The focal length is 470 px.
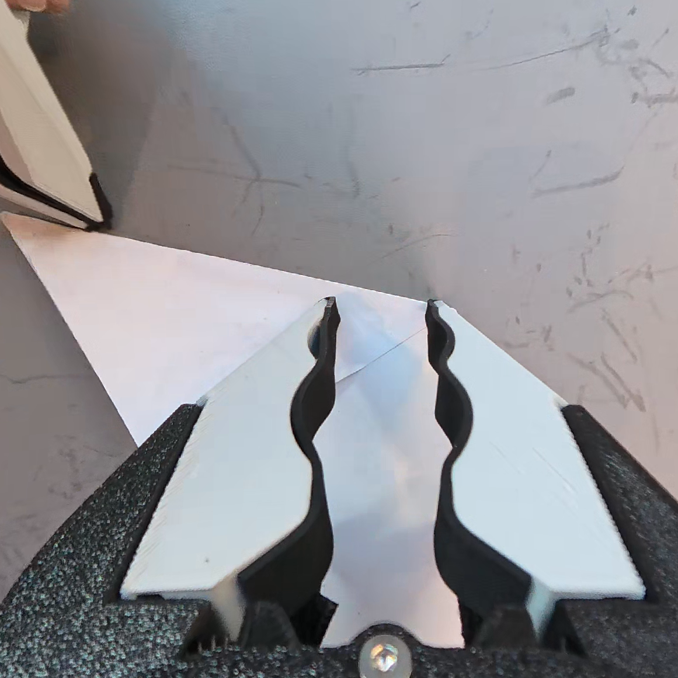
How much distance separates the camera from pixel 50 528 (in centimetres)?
16.6

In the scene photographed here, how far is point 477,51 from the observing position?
0.152 meters

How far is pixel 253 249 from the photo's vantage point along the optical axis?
0.525 feet

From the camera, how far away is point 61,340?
0.167 meters

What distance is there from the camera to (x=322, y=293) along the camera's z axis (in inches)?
6.18

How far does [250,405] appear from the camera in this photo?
0.097 m

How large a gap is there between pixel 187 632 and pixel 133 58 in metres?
0.173

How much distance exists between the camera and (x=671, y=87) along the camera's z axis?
144 mm

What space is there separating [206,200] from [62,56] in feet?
0.216

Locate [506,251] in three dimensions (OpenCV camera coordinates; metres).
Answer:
(0.055, -0.028, 0.150)

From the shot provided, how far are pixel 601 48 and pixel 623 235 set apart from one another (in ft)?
0.197

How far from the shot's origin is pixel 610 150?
0.147 m

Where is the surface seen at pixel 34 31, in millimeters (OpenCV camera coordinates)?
(-98, -100, 169)

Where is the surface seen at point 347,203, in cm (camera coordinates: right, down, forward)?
(0.4, -4.4, 15.7)

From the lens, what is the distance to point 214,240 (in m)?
0.162
